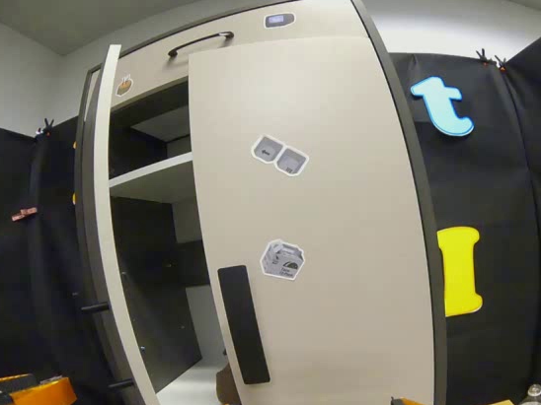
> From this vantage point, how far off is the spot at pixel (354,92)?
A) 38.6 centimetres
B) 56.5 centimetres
A
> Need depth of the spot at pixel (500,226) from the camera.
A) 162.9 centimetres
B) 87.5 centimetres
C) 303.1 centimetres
B
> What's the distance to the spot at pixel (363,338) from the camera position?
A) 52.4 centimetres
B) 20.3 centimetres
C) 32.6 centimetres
C
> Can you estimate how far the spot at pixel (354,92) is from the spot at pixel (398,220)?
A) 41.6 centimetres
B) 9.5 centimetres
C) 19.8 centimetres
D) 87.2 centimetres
C
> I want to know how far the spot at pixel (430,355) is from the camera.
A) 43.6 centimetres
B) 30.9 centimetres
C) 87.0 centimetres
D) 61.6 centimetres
B
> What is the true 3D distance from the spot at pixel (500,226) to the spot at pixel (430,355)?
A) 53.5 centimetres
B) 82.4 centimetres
B
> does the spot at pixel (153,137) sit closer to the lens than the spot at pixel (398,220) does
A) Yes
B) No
B
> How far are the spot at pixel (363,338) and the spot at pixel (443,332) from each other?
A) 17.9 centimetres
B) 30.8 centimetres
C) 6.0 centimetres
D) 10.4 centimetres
D
